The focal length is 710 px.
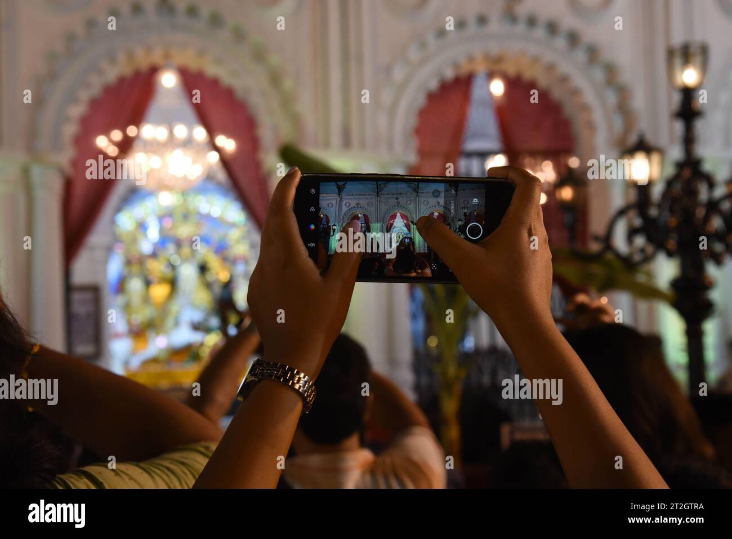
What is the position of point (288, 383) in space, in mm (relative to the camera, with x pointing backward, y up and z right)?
(-625, -101, -69)

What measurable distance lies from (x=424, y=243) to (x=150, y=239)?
9665mm

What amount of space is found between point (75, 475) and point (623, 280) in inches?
165

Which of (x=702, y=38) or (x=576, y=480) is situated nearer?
(x=576, y=480)

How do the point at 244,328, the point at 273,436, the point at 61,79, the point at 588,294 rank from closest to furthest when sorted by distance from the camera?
the point at 273,436 < the point at 244,328 < the point at 588,294 < the point at 61,79

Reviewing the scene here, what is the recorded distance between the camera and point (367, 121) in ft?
19.0

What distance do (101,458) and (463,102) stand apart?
5.69m

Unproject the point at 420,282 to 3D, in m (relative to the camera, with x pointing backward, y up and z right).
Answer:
(-0.78, -0.01, 0.06)

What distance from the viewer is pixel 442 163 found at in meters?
6.20

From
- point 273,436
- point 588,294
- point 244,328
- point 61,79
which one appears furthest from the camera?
point 61,79

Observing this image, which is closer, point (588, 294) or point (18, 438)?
point (18, 438)

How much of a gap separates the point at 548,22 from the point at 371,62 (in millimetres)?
1563

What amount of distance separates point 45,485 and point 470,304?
4280 millimetres

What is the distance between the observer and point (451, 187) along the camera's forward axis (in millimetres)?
785

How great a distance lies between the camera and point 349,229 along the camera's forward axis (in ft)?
2.55

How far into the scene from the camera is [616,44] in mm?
6105

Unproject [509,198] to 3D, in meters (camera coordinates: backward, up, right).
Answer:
(-0.78, 0.08, 0.16)

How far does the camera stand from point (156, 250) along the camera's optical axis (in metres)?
9.91

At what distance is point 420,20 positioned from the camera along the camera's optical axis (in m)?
5.94

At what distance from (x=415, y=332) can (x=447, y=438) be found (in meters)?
2.55

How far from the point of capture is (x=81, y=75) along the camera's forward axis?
17.8 ft

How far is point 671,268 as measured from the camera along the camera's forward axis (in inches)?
239

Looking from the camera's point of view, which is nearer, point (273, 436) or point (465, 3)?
point (273, 436)
